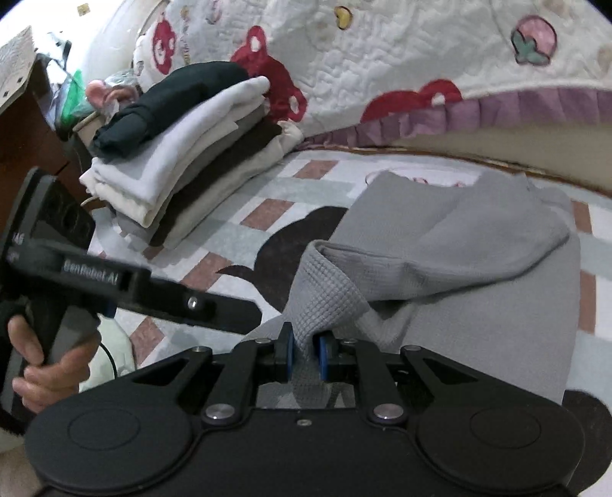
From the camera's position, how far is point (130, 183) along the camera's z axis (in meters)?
0.356

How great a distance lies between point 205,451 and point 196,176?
1.583ft

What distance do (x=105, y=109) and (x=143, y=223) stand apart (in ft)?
2.380

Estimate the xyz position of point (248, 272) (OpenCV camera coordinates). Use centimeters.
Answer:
(-6.8, 1.1, 35.4)

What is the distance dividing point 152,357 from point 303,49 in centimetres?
55.0

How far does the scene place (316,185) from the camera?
45.0cm

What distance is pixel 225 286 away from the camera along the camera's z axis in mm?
351

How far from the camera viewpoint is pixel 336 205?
0.389 metres

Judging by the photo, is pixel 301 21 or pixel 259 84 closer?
pixel 301 21

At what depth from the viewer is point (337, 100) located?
450 mm

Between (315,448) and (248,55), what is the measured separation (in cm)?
65.4

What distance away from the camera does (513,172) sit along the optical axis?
0.310 metres

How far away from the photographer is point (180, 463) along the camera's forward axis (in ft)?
0.130

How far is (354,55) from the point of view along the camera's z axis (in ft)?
1.195

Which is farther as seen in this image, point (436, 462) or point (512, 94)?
point (512, 94)

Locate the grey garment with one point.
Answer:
(478, 268)

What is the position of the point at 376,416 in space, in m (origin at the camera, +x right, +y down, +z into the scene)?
(0.016, 0.033, 0.054)

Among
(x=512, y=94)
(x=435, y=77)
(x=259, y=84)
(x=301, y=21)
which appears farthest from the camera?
(x=259, y=84)
